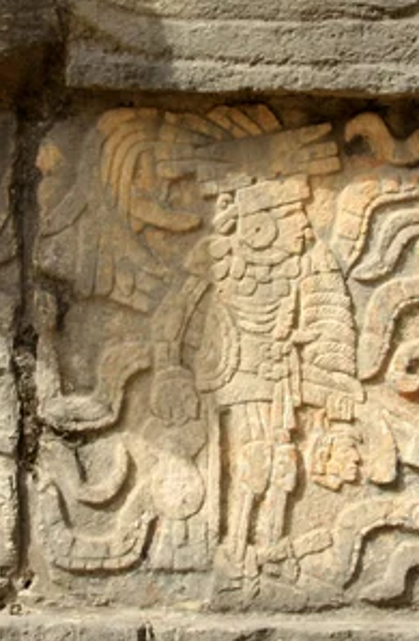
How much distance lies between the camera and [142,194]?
7.83 ft

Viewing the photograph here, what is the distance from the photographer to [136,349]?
2411 millimetres

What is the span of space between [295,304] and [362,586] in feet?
1.84

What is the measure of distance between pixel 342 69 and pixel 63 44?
0.52 meters

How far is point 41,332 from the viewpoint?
241 cm

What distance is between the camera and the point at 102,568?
7.99 feet

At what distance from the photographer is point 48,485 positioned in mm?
2433

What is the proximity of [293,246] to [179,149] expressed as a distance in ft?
0.94

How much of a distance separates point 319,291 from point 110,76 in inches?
22.4

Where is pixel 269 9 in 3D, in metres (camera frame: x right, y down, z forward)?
(0.11, -0.56, 2.23)

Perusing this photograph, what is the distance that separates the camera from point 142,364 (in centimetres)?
241

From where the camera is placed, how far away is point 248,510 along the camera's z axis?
2.43 metres

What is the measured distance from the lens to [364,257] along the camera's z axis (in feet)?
7.89

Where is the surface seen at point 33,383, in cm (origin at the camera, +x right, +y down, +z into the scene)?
(-34, 12, 243)

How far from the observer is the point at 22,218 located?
94.9 inches

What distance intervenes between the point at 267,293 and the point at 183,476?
387 millimetres

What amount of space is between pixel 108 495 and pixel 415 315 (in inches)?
27.0

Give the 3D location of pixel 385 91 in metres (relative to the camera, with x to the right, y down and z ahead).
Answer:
(0.32, -0.42, 2.26)
